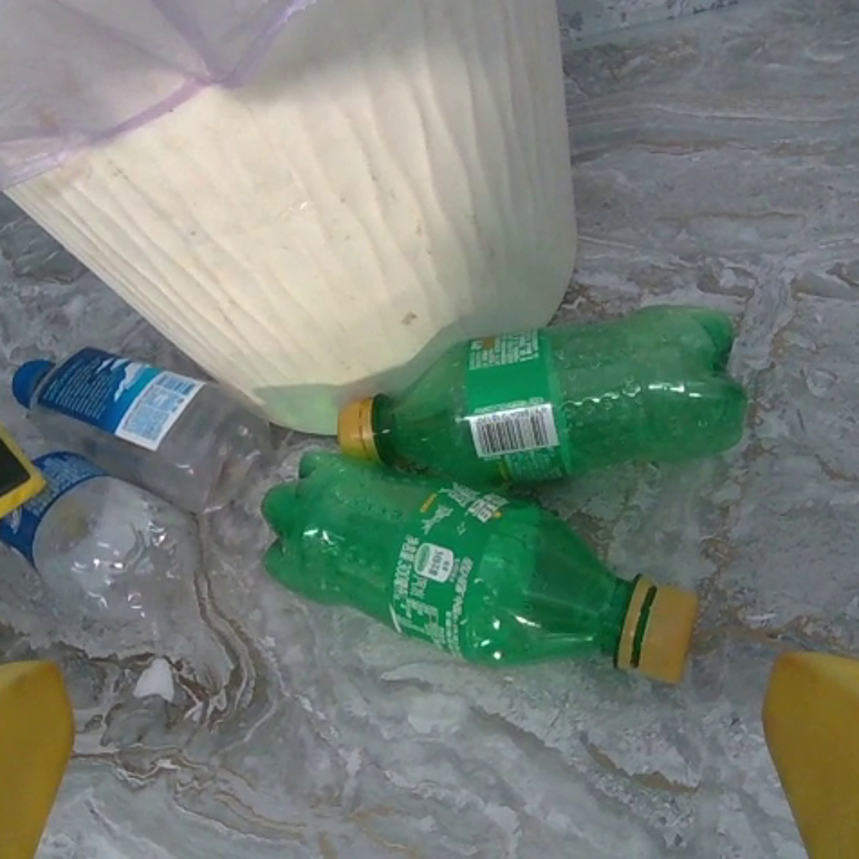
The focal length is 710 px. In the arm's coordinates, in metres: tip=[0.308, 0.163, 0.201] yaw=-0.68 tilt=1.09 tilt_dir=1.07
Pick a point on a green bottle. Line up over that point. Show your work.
Green bottle: at (479, 574)
Going straight down, the gripper lands at: (603, 828)
Offset right in the image ≈ -0.019 m
Offset up in the image ≈ 0.068 m
Image right, in the arm's axes = (cos(yaw), sin(yaw)) = (cos(-0.68), sin(-0.68)) = (0.778, -0.629)
Image up, in the arm's axes = (-sin(yaw), cos(yaw)) = (0.629, 0.778)
Move = offset right × image right + offset up × image up = -0.019 × (0.778, -0.629) + 0.068 × (0.629, 0.778) = (0.028, 0.065) m
Target = tip + move = (0.308, 0.163) + (0.028, 0.065) = (0.336, 0.228) m
Length of the move = √(0.028² + 0.065²) = 0.071 m
Lined up to begin with (within 0.02 m)? 0.071 ≥ 0.02, so no
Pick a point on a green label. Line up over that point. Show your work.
Green label: at (515, 421)
Going straight down, the gripper lands at: (603, 828)
Offset right in the image ≈ -0.002 m
Offset up in the image ≈ 0.128 m
Image right, in the arm's axes = (cos(yaw), sin(yaw)) = (cos(-0.68), sin(-0.68)) = (0.778, -0.629)
Image up, in the arm's axes = (-sin(yaw), cos(yaw)) = (0.629, 0.778)
Move = offset right × image right + offset up × image up = -0.002 × (0.778, -0.629) + 0.128 × (0.629, 0.778) = (0.079, 0.101) m
Target = tip + move = (0.308, 0.163) + (0.079, 0.101) = (0.387, 0.264) m
Length of the move = √(0.079² + 0.101²) = 0.128 m
Lined up to begin with (within 0.02 m)? 0.128 ≥ 0.02, so no
